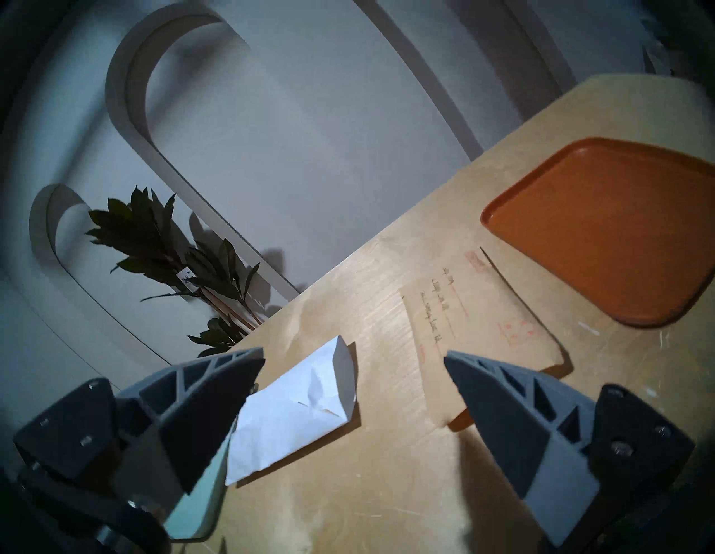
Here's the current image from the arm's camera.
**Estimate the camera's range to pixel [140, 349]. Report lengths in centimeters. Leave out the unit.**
192.3

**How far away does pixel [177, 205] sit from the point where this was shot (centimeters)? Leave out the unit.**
138.9

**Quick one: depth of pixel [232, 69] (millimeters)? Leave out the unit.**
1289

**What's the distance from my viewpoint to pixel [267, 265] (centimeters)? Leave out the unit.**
173.0

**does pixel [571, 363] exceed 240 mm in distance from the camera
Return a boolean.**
False

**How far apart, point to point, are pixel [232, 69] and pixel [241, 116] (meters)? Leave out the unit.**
0.256

